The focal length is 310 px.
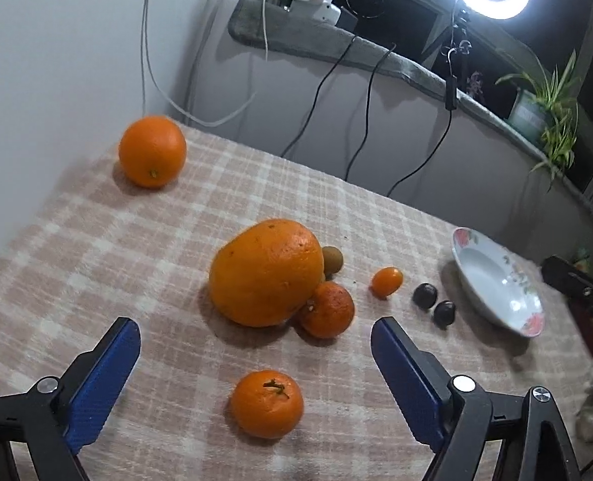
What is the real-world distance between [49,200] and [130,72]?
17.0 centimetres

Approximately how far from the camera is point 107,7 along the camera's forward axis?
16.8cm

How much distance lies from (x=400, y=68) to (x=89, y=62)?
0.48m

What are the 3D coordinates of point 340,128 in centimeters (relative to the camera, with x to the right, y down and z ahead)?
(8.7, -21.0, 55.6)

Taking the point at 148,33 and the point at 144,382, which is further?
the point at 148,33

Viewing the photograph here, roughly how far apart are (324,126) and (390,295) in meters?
0.39

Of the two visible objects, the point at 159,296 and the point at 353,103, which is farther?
the point at 353,103

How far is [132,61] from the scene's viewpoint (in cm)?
25.9

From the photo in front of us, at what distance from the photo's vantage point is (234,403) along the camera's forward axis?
13.7 centimetres

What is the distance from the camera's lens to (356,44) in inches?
17.64

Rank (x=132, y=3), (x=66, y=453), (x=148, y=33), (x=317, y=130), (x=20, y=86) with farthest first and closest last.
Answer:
1. (x=317, y=130)
2. (x=148, y=33)
3. (x=132, y=3)
4. (x=20, y=86)
5. (x=66, y=453)

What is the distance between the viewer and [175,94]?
0.45 m

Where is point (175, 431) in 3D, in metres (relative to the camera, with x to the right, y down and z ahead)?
(-0.058, 0.098, 0.126)

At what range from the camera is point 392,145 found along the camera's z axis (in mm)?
573

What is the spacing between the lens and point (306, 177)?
38.2cm

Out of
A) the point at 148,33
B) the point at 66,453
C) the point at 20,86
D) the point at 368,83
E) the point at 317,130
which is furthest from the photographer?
the point at 317,130

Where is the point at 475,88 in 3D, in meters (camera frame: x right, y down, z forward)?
(0.807, -0.647, 1.070)

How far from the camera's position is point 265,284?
0.16 m

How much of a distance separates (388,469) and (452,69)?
619mm

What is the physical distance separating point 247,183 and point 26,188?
0.721 ft

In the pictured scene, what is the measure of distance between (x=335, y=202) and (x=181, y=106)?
1.183 feet

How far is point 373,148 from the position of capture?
579 mm
